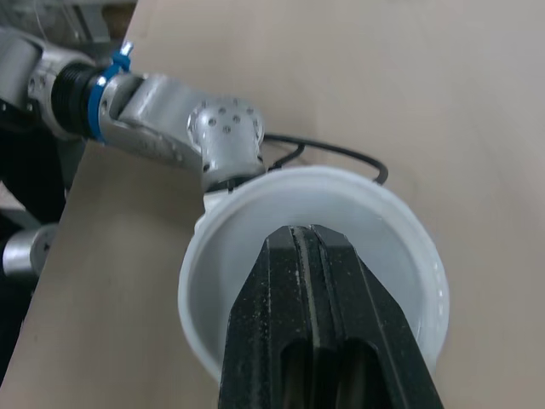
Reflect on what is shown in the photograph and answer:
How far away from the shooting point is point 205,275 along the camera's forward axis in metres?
0.093

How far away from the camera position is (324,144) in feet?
0.991

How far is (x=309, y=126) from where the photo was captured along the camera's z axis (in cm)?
31.8

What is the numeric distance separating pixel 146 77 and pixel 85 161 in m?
0.102

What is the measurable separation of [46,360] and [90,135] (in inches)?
6.21

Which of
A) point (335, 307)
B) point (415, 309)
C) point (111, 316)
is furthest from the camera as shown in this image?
point (111, 316)

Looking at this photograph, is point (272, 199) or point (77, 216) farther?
point (77, 216)

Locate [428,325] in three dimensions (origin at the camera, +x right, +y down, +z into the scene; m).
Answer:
(0.040, 0.031, 0.085)

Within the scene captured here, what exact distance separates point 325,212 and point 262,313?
4.7 centimetres

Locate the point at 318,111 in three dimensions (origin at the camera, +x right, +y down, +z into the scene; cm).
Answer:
(4.3, -9.3, 33.0)

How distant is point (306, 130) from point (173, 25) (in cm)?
22.9

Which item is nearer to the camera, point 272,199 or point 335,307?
point 335,307

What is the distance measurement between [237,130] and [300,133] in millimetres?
103

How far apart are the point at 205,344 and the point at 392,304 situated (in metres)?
0.047

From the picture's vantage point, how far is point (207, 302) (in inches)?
3.56

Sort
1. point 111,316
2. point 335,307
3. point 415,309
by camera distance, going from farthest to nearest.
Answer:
point 111,316 > point 415,309 > point 335,307

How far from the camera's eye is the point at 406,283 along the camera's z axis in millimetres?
91

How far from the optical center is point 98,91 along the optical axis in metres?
0.236

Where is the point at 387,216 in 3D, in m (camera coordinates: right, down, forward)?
(0.032, 0.003, 0.095)

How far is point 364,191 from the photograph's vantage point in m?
0.096

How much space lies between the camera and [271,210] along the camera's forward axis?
10.0cm

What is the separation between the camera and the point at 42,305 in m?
0.226

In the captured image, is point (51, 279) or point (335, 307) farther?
point (51, 279)
